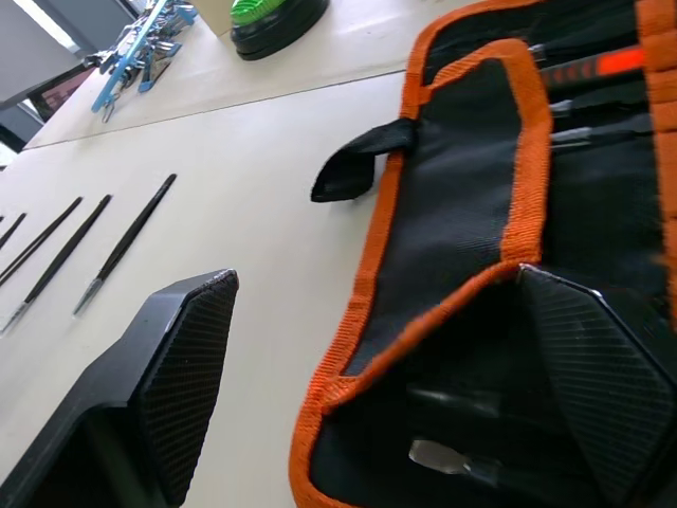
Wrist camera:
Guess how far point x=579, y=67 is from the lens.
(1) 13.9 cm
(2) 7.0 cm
1
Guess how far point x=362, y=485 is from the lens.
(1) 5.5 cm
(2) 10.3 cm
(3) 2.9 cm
2
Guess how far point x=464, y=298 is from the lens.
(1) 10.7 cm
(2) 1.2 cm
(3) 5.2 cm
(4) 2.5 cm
1
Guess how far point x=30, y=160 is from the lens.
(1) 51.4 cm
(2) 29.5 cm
1
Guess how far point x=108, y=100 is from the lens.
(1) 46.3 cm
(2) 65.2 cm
1
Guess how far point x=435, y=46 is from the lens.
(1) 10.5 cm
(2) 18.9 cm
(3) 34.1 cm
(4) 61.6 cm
2
